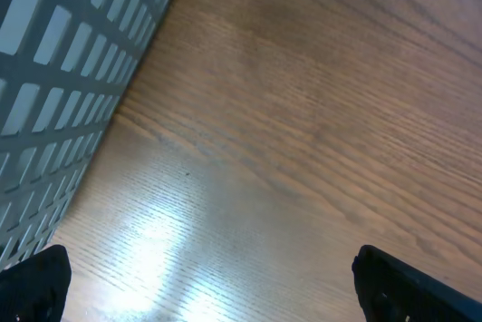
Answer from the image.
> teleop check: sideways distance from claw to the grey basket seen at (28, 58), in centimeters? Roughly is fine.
left: 8
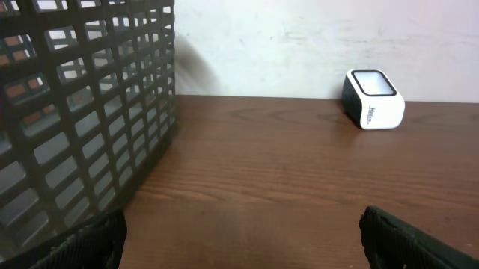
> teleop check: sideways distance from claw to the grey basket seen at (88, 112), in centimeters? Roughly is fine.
left: 13
